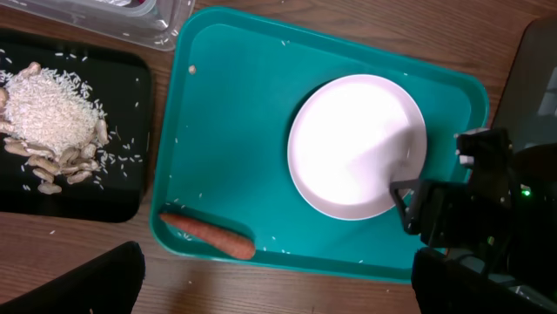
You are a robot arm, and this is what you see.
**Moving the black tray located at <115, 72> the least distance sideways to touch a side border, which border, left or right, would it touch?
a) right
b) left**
b) left

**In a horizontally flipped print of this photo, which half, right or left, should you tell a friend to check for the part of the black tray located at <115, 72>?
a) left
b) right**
b) right

